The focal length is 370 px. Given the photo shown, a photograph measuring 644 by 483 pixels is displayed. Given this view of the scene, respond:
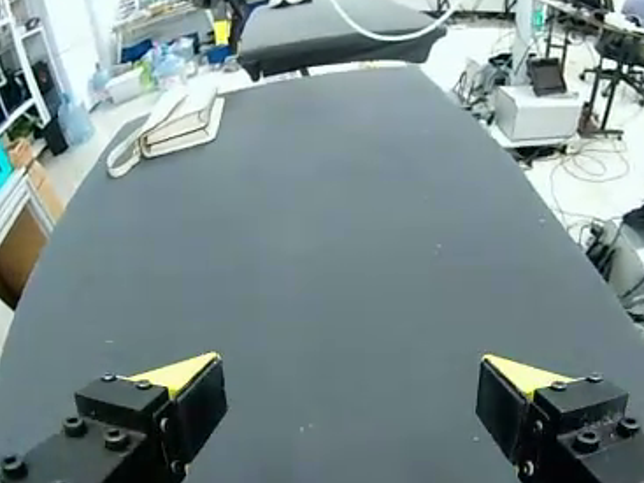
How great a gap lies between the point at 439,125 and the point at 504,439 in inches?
20.54

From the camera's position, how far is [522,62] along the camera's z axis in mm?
1691

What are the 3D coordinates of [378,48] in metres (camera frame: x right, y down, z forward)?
(0.173, -0.623, 1.075)

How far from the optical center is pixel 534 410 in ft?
0.231

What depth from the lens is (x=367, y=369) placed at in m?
0.275

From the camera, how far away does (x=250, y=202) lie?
0.452 metres

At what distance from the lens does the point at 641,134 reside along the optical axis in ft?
6.028

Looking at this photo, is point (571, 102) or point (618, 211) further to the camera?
point (571, 102)

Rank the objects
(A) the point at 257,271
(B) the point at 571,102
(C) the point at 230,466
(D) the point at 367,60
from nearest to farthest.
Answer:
(C) the point at 230,466 → (A) the point at 257,271 → (D) the point at 367,60 → (B) the point at 571,102

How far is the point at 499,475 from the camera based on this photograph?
195 millimetres

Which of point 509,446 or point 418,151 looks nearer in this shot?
point 509,446

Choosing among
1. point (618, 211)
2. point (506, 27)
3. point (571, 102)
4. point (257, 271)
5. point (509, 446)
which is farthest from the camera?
point (506, 27)

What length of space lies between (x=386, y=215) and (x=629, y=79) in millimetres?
3533

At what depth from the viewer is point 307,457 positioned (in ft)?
0.755

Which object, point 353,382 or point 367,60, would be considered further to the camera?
point 367,60

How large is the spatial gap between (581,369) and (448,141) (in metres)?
0.364

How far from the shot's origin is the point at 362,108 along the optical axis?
60.6 cm

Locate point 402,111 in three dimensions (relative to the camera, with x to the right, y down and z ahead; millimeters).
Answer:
(132, -215, 579)

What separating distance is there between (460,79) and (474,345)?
226.4 cm

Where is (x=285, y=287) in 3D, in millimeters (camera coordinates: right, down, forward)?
(-35, 43, 347)

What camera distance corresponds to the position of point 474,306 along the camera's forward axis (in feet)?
0.983

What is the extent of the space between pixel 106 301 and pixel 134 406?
0.359 m

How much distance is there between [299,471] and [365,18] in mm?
1417
